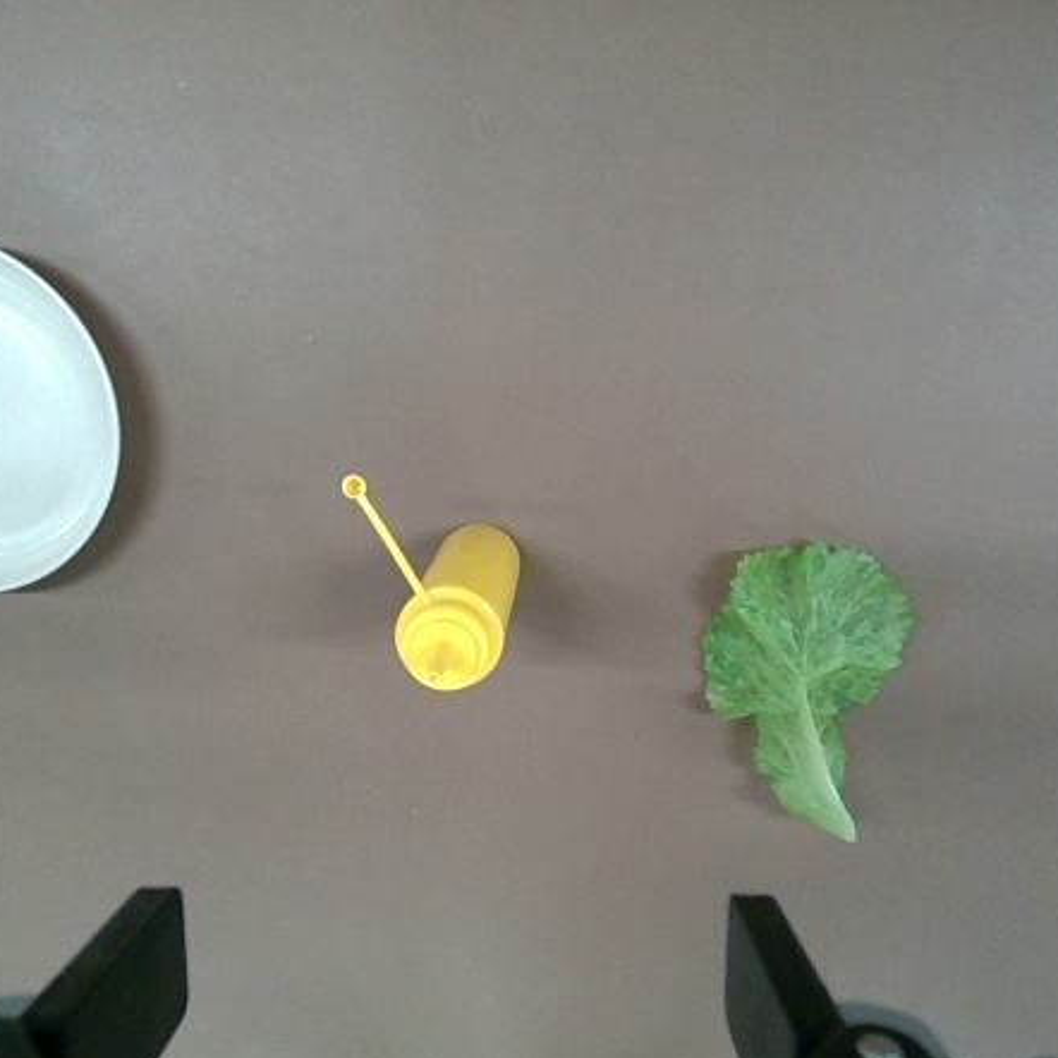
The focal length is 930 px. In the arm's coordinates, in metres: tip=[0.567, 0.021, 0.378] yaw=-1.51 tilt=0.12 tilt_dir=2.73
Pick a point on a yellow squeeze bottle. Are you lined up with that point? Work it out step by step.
Yellow squeeze bottle: pixel (453, 623)
Spot straight below the gripper: (537, 534)
Error right in the picture ≈ -0.031 m
Error up in the picture ≈ -0.011 m
Picture right, in the arm's axes = (cos(yaw), sin(yaw)) = (cos(-1.51), sin(-1.51)) = (0.061, -0.998)
Picture up, in the arm's axes = (-sin(yaw), cos(yaw)) = (0.998, 0.061)
Move = error right × picture right + error up × picture up = -0.031 × (0.061, -0.998) + (-0.011) × (0.998, 0.061) = (-0.013, 0.030) m
New position = tip + move = (0.567, 0.021) + (-0.013, 0.030) = (0.554, 0.051) m
Length of the move = √((-0.013)² + 0.030²) = 0.033 m
Lined up (within 0.02 m)? 0.033 ≥ 0.02, so no
